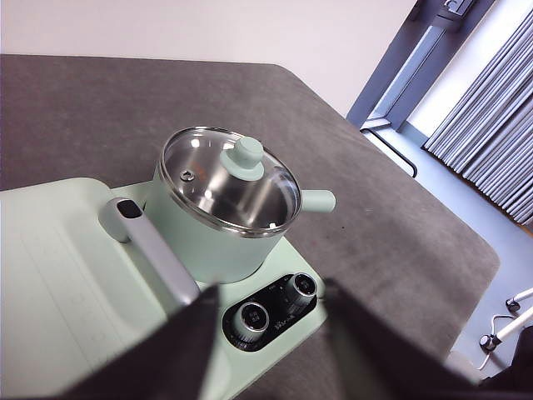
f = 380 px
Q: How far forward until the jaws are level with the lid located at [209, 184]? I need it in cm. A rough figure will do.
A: 25 cm forward.
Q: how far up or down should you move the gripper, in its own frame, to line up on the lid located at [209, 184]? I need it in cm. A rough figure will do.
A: Shift 4 cm down.
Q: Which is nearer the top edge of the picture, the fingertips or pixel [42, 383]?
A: The fingertips are nearer the top of the picture than pixel [42, 383].
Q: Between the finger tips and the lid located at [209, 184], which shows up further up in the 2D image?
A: In the 2D image, the lid located at [209, 184] appears further up.
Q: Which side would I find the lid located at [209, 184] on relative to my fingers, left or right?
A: Should be left.
